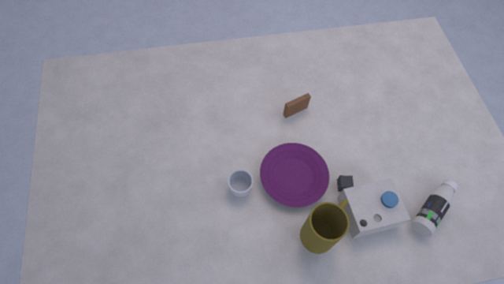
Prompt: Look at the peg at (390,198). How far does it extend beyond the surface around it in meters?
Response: 0.009 m

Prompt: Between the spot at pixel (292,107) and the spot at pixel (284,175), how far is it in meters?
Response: 0.159 m

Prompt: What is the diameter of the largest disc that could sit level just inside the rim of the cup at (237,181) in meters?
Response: 0.045 m

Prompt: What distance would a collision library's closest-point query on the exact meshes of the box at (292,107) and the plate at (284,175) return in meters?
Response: 0.074 m

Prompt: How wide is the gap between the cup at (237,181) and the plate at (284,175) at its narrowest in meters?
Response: 0.018 m

